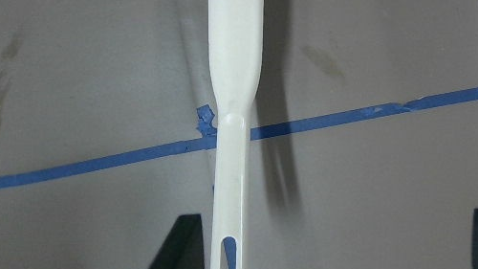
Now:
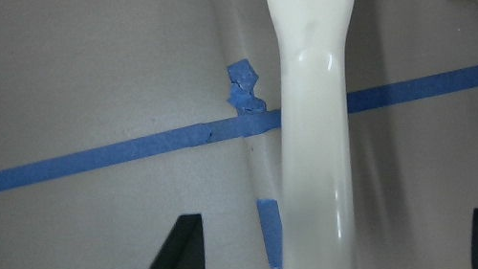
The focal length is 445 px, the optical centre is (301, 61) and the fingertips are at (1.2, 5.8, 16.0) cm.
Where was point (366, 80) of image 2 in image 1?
[277, 119]
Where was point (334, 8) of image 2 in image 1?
[245, 92]
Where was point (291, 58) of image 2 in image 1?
[221, 118]
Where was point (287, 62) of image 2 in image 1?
[220, 119]
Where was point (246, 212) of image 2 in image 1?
[206, 193]
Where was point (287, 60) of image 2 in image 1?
[220, 118]
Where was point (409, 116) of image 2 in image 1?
[302, 140]
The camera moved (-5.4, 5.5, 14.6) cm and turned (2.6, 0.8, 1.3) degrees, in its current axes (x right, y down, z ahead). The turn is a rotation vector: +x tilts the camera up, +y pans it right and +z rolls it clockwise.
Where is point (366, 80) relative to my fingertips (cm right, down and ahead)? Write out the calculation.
Same point in image 1: (277, 119)
Lens distortion: small
Corrected for the turn = (277, 119) rotated by (-2.6, -0.8, -1.3) degrees = (272, 140)
Disparity in x = 272 - 366 = -94 px
Pixels from centre = 272 - 301 = -29 px
Depth = (focal length * move right - pixels from centre * move ahead) / disparity = (445 * (-5.4) - (-29) * 14.6) / (-94) = (-2403 - (-423.4)) / (-94) = -1979.6 / (-94) = 21.1 cm
Right of the camera = (x - centre x) * depth / focal length = (366 - 301) * 21.1 / 445 = 3.1 cm
Down from the camera = (y - centre y) * depth / focal length = (80 - 61) * 21.1 / 445 = 0.9 cm
Offset = (right, down, depth) - fingertips = (3.1, 0.9, 21.1) - (1.2, 5.8, 16.0) = (1.9, -4.9, 5.1) cm
Would closing now pinch that exact spot? no
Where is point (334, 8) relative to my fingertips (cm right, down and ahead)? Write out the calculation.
Same point in image 1: (245, 92)
Lens distortion: small
Corrected for the turn = (245, 92) rotated by (-2.6, -0.8, -1.3) degrees = (239, 114)
Disparity in y = 114 - 8 = 106 px
Pixels from centre = 114 - 61 = 53 px
Depth = (focal length * move down - pixels from centre * move ahead) / disparity = (445 * 5.5 - 53 * 14.6) / 106 = (2447.5 - 773.8) / 106 = 1673.7 / 106 = 15.8 cm
Right of the camera = (x - centre x) * depth / focal length = (334 - 301) * 15.8 / 445 = 1.2 cm
Down from the camera = (y - centre y) * depth / focal length = (8 - 61) * 15.8 / 445 = -1.9 cm
Offset = (right, down, depth) - fingertips = (1.2, -1.9, 15.8) - (1.2, 5.8, 16.0) = (0.0, -7.7, -0.2) cm
Would closing now pinch that exact spot? no
